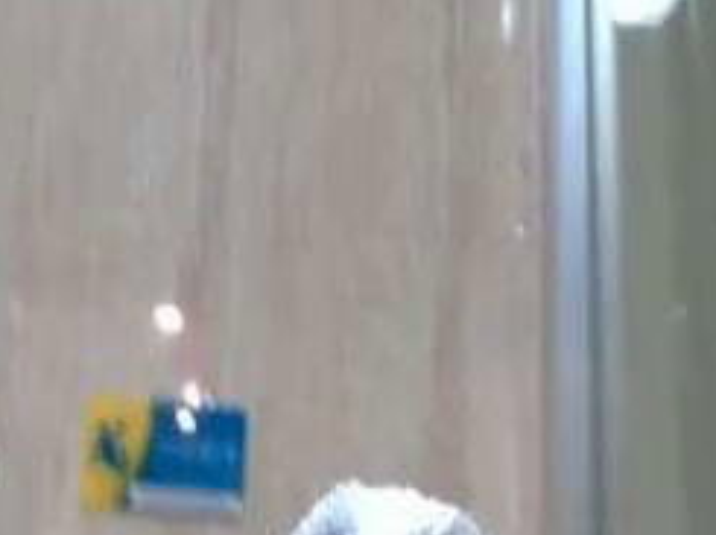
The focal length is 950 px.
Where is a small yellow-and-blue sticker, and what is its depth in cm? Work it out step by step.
Pixel: (159, 457)
Opposite edges: (90, 452), (244, 457)
Apparent size = sqrt((244 - 90)^2 + (457 - 452)^2) = 154 px
Real size: about 11.1 cm
Distance from the camera = focal length * real size / apparent size = 950 * 11.1 / 154 = 68.5 cm
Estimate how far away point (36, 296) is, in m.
0.694
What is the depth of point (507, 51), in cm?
77.6
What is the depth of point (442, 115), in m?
0.758
